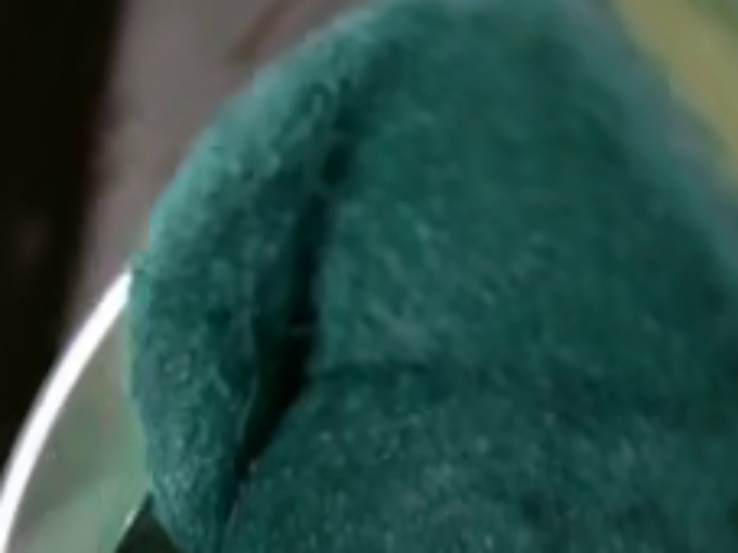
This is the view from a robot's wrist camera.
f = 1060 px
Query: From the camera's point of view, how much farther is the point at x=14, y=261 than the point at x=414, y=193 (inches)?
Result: About 1.6 inches
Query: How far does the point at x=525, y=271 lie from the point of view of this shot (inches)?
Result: About 2.7 inches
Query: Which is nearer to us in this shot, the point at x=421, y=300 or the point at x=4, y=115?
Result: The point at x=421, y=300
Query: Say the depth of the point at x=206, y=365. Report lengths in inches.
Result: About 2.8 inches
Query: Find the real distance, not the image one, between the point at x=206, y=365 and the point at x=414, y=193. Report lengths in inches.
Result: About 0.7 inches
